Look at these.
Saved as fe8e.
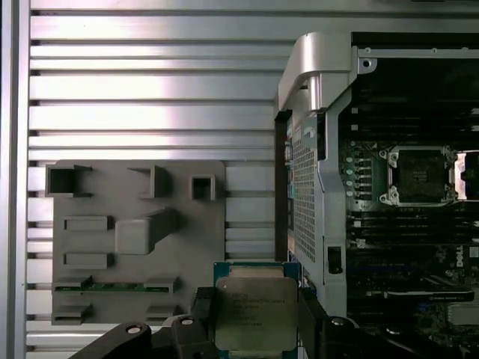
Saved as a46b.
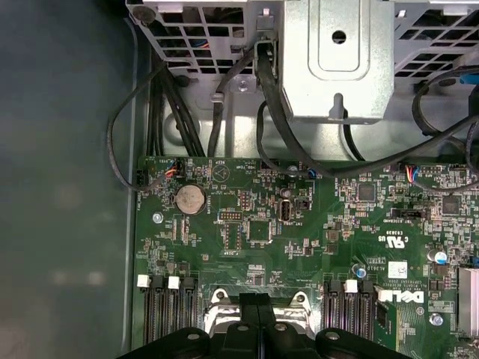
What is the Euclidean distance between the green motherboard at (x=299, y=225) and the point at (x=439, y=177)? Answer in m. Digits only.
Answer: 0.103
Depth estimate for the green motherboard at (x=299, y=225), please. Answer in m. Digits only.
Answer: 0.208
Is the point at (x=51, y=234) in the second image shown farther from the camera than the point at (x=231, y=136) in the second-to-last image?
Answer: No
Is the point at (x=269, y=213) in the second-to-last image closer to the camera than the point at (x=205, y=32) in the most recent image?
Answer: No
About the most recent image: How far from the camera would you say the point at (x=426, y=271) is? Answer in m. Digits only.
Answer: 0.203
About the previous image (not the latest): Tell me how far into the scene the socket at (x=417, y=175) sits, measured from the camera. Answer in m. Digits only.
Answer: 0.363
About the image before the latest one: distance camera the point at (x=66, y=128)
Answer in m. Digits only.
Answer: 0.386
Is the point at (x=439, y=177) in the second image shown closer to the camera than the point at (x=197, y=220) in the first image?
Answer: Yes
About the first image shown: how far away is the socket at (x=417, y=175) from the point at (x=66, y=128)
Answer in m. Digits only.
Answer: 0.452
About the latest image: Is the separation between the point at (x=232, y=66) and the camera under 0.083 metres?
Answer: No
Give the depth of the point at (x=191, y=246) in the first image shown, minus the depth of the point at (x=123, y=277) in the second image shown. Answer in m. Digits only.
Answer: 0.177
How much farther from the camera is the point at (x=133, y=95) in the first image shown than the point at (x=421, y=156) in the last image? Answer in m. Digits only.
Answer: 0.174
